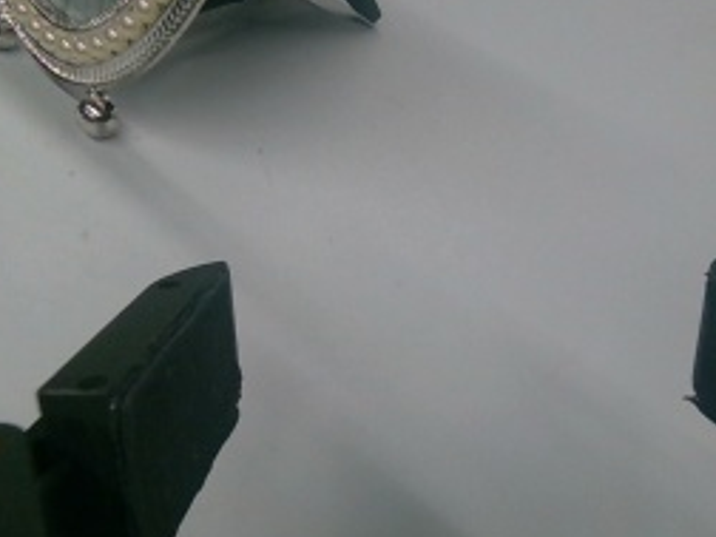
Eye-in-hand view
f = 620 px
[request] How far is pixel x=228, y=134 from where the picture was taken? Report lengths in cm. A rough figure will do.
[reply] 20 centimeters
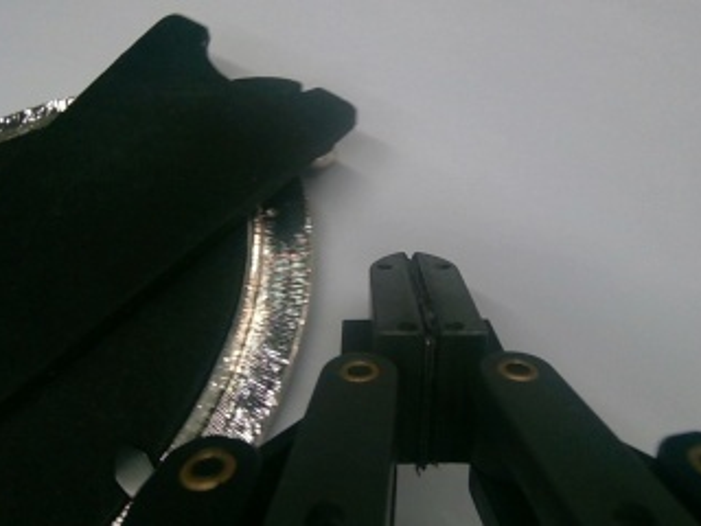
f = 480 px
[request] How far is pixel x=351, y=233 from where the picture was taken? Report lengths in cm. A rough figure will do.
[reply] 13 centimeters
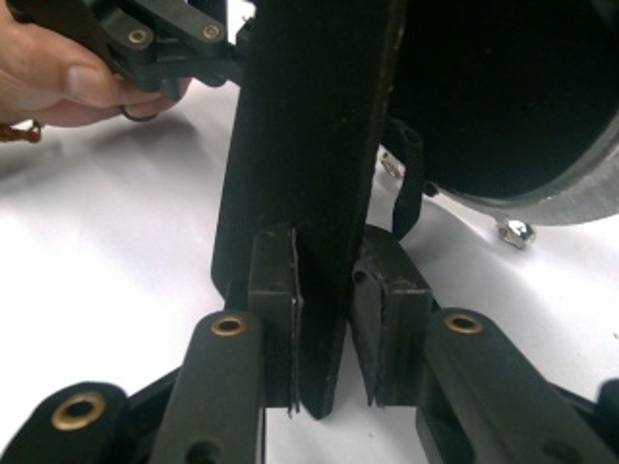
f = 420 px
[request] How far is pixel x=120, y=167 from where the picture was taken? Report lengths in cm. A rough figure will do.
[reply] 23 centimeters
